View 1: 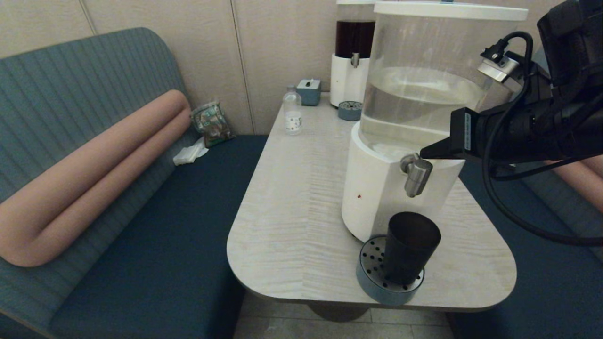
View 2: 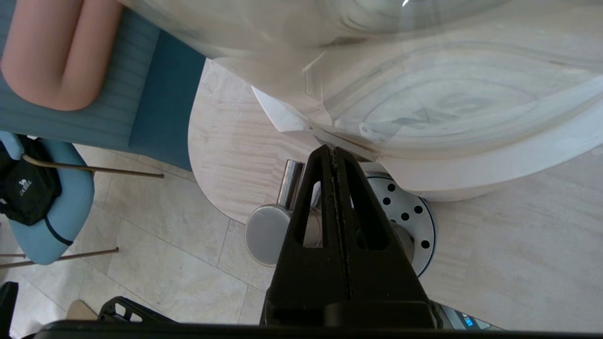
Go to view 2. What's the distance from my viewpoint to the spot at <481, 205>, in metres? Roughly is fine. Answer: 0.32 m
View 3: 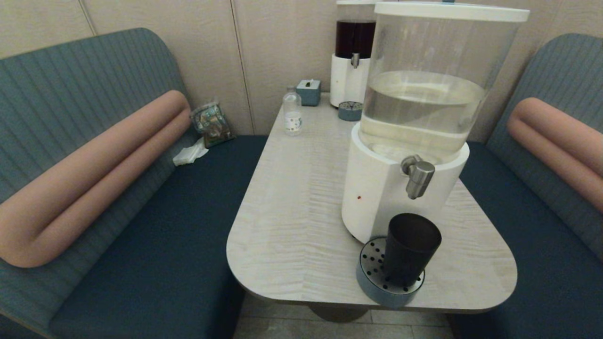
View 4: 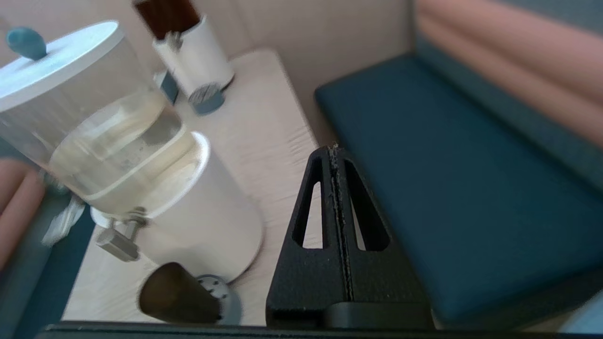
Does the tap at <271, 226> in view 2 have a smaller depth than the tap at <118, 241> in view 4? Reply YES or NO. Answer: YES
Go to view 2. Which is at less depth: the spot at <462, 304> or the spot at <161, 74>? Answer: the spot at <462, 304>
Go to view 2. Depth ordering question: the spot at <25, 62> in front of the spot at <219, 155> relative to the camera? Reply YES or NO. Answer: NO
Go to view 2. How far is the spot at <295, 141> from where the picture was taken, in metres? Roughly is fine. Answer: 0.43 m
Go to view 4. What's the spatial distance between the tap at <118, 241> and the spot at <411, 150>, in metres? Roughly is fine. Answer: 0.93 m
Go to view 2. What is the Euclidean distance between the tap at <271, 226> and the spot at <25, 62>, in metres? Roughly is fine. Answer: 1.01 m
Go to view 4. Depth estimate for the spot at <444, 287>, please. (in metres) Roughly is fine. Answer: 0.75 m
